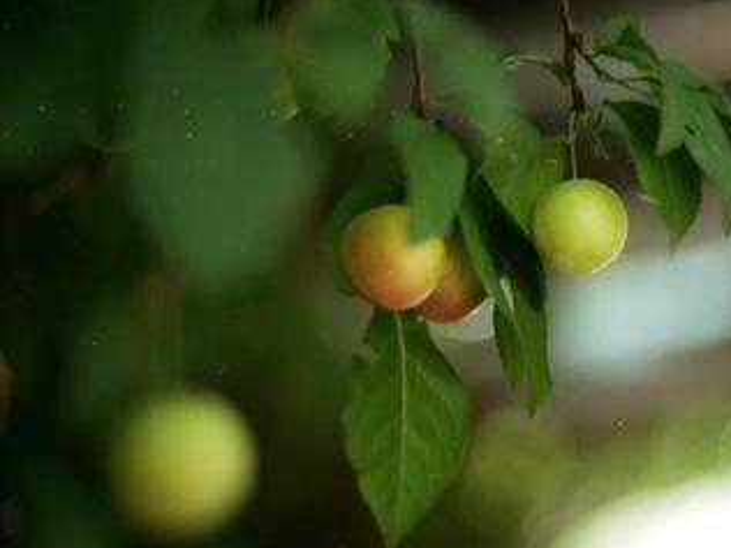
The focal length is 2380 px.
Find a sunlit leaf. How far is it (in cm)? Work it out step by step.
Position in the image: (403, 424)
Edge pixels: (394, 546), (405, 315)
Apparent span = √((405 − 394)² + (546 − 315)²) = 231 px
True span ≈ 7.1 cm
Depth = focal length × true span ÷ apparent span = 2380 × 7.1 ÷ 231 = 73.2 cm
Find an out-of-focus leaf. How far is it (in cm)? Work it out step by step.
Position in the image: (213, 153)
Edge pixels: (188, 33), (239, 280)
Apparent span = √((239 − 188)² + (280 − 33)²) = 252 px
True span ≈ 5.4 cm
Depth = focal length × true span ÷ apparent span = 2380 × 5.4 ÷ 252 = 51.0 cm
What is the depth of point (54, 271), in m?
0.773
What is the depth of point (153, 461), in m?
0.726
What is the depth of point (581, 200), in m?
0.715
